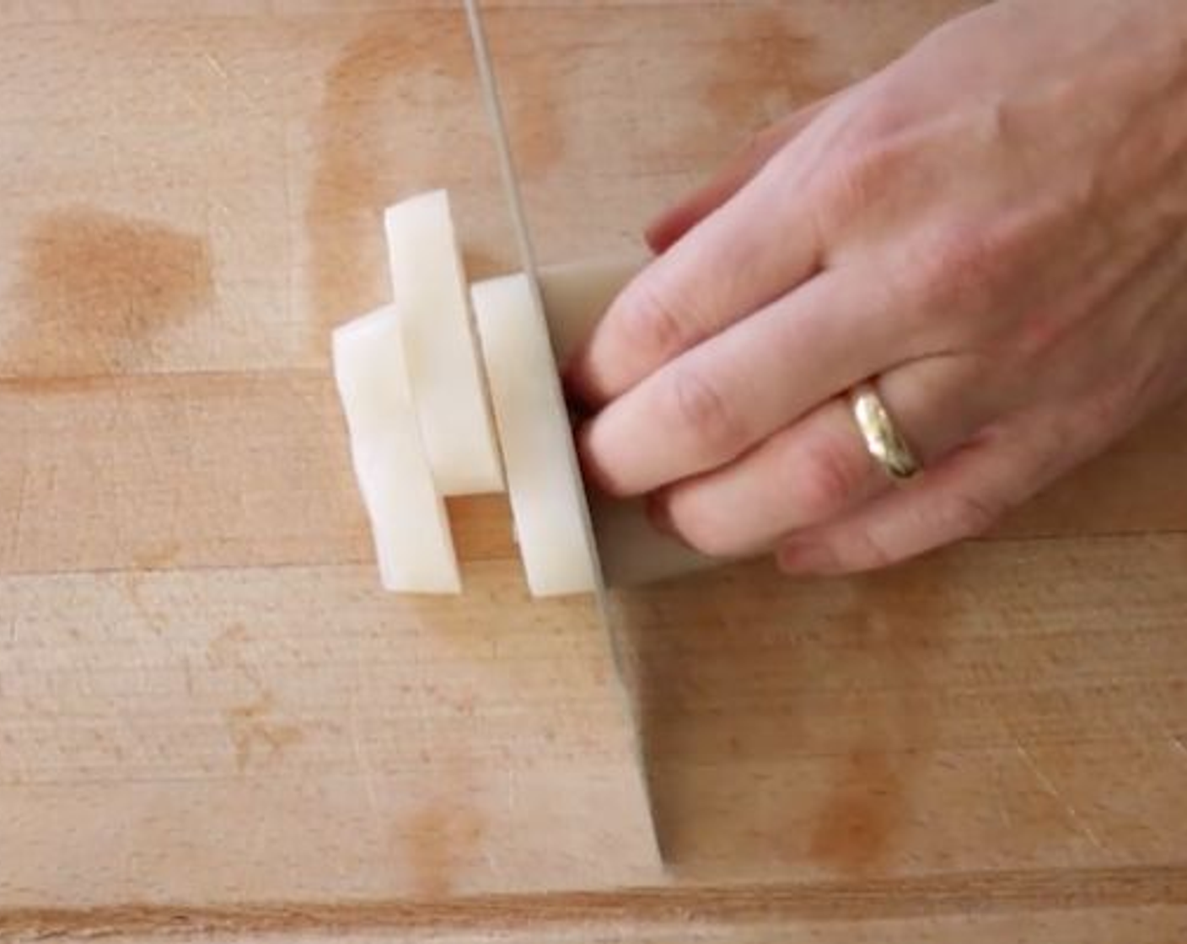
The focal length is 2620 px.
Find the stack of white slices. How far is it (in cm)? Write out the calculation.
Position in the image: (459, 421)
Opposite edges: (390, 208), (558, 592)
Size in the image = √((558 - 390)² + (592 - 208)²) = 419 px
Physical size ≈ 8.1 cm
Depth = focal length × physical size / size in the image = 2620 × 8.1 / 419 = 50.6 cm
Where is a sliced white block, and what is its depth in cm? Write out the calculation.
Position in the image: (611, 516)
Opposite edges: (571, 264), (647, 582)
Size in the image = √((647 - 571)² + (582 - 264)²) = 327 px
Physical size ≈ 6.5 cm
Depth = focal length × physical size / size in the image = 2620 × 6.5 / 327 = 52.1 cm
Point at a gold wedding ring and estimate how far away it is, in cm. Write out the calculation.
Position in the image: (882, 433)
Opposite edges: (856, 387), (907, 478)
Size in the image = √((907 - 856)² + (478 - 387)²) = 104 px
Physical size ≈ 1.9 cm
Depth = focal length × physical size / size in the image = 2620 × 1.9 / 104 = 47.9 cm
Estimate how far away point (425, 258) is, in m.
0.51
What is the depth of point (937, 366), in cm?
48.7
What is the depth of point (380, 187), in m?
0.55
